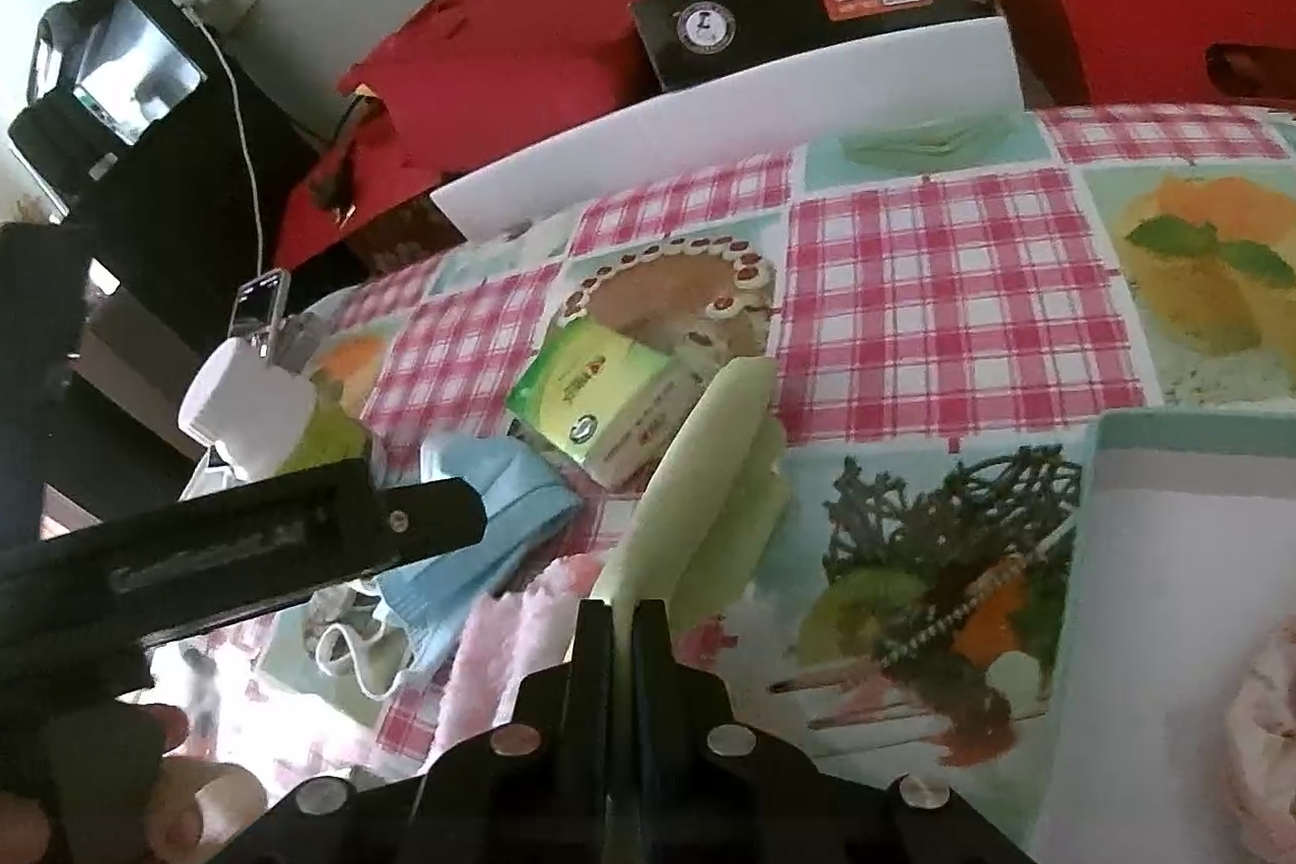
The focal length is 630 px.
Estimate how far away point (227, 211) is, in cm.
57.0
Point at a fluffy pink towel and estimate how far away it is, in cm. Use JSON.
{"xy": [490, 678], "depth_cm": 16.7}
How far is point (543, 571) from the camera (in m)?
0.190
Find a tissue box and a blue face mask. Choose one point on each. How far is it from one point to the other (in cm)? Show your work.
Tissue box: at (609, 399), depth ≈ 20.1 cm
Blue face mask: at (428, 596), depth ≈ 20.7 cm
Difference in the image plane ≈ 9.2 cm
Depth difference = 20.7 − 20.1 = 0.6 cm
Total distance = √(difference in the image plane² + depth difference²) = √(9.2² + 0.6²) = 9.2 cm
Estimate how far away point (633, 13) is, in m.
0.277
